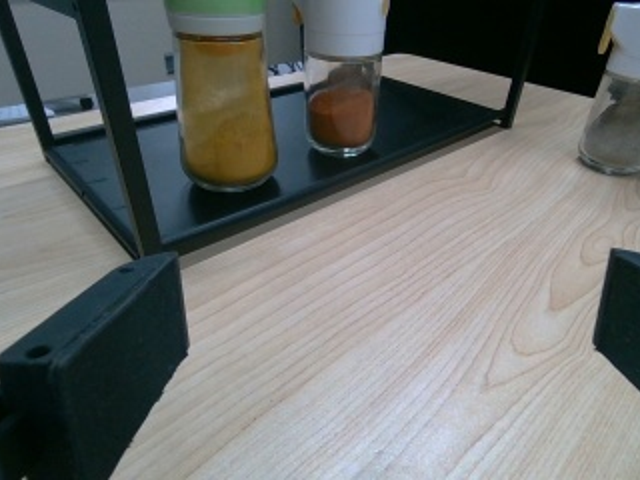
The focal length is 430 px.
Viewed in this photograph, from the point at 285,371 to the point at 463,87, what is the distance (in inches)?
21.39

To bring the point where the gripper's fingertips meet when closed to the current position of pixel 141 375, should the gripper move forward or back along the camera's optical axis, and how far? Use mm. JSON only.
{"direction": "back", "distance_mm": 36}

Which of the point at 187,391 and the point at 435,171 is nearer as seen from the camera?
the point at 187,391

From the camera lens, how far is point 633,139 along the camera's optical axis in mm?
357

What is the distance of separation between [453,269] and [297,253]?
3.88 inches

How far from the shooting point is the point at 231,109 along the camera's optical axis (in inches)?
10.98

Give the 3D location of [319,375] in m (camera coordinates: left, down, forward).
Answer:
(0.000, 0.063, 0.201)

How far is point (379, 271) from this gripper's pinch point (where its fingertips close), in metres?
0.154

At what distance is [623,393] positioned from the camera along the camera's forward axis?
192 mm

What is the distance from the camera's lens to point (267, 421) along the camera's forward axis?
0.596 feet

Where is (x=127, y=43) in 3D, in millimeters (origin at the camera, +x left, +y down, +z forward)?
(659, -675, 1509)

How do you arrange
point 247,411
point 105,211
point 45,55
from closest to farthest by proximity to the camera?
point 247,411, point 105,211, point 45,55

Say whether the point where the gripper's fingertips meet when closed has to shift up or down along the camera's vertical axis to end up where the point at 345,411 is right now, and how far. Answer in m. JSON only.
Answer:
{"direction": "down", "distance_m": 0.067}

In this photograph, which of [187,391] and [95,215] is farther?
[95,215]

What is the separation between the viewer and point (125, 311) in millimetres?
71

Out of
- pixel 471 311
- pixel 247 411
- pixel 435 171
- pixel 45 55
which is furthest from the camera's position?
pixel 45 55

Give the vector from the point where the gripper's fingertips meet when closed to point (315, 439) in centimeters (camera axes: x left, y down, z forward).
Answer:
(1.8, 7.4, 6.4)

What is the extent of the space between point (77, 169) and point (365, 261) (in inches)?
9.25

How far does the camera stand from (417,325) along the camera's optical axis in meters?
0.228

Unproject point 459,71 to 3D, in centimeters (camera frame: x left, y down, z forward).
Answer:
(-22.5, -27.3, 68.6)

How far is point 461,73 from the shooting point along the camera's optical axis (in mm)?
678

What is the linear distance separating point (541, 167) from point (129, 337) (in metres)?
0.407

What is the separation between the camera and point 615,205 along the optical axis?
337 mm

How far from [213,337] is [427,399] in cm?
10.8

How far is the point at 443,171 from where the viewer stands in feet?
1.244

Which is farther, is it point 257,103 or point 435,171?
point 435,171

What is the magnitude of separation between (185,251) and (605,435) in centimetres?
23.7
